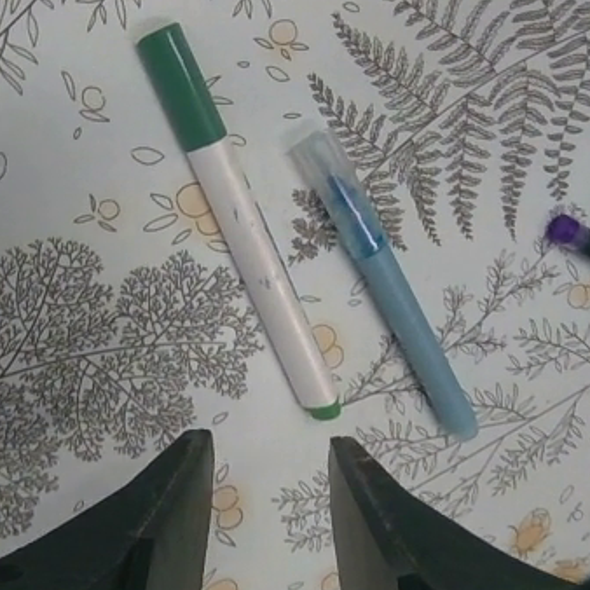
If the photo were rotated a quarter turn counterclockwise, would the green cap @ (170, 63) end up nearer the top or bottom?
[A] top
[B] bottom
[B] bottom
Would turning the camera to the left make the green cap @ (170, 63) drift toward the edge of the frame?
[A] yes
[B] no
[B] no
